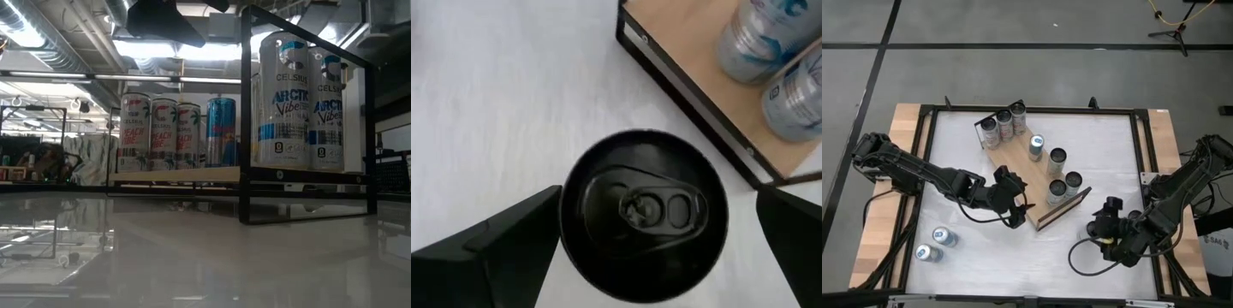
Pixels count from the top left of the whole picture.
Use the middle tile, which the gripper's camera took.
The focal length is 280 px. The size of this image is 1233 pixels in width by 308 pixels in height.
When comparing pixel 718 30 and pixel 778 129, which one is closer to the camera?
pixel 778 129

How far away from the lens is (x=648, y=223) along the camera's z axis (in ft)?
0.281

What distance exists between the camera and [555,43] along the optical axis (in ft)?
0.921

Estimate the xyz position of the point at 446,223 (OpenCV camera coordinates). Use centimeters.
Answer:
(-13.9, 5.7, 23.8)

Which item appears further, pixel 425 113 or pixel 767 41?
pixel 425 113

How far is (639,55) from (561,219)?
0.218m

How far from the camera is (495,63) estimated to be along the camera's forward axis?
274 mm

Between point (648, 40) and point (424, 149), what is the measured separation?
0.708 feet

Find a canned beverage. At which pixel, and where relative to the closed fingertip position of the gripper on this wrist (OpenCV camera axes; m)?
(643, 213), offset (-0.011, 0.000, -0.022)

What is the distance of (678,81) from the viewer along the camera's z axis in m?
0.249

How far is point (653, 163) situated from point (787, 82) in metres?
0.150

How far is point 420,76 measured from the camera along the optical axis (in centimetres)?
26.9

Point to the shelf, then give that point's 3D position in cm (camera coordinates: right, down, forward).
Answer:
(698,52), at (6.9, -8.6, 22.9)

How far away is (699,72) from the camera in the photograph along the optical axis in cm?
22.6

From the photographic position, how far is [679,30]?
0.234 metres

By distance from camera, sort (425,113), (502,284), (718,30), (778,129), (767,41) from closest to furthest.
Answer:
(502,284), (767,41), (778,129), (718,30), (425,113)

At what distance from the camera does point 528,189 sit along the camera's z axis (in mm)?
246

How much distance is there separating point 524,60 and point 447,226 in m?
0.162

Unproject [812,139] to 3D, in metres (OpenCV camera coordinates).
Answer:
(0.153, -0.011, 0.205)
